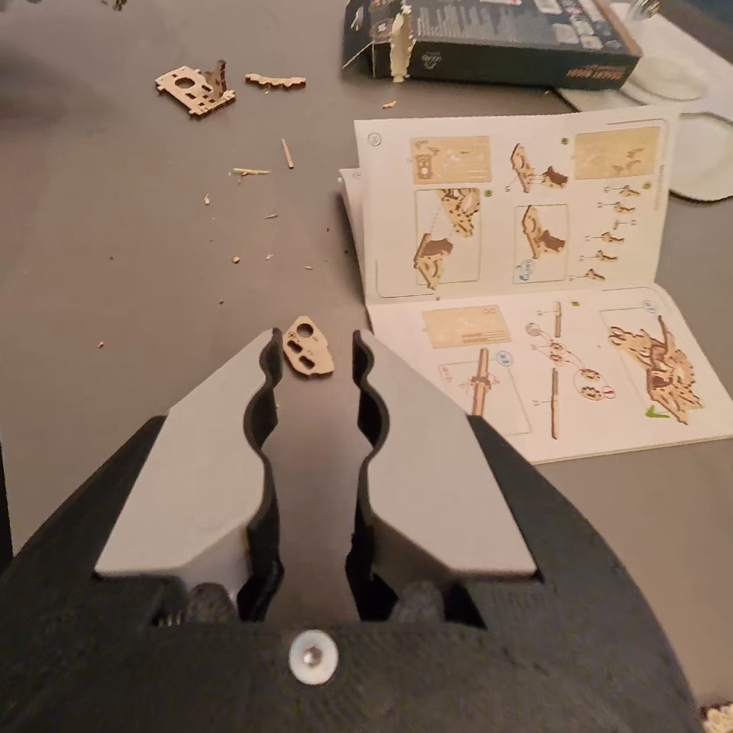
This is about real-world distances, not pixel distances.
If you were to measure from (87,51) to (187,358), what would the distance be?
26.5 cm

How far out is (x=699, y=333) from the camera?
238mm

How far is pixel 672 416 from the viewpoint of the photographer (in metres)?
0.208

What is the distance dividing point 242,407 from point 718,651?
0.195m

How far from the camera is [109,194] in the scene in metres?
0.215

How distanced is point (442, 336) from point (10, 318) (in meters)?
0.203

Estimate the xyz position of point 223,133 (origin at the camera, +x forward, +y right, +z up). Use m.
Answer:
(0.253, -0.093, 0.147)

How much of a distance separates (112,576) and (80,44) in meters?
0.379

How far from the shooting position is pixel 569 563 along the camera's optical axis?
6.8 cm

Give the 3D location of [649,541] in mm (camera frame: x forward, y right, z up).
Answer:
(179, 111, -71)

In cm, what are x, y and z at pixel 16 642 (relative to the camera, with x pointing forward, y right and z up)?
(4.8, -4.6, -3.6)

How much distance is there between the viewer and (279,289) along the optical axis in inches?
8.09

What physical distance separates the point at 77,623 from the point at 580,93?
415 millimetres

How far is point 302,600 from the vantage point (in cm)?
14.4

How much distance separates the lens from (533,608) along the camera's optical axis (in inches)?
2.41

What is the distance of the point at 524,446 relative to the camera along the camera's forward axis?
0.615ft

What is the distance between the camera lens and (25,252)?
188 mm
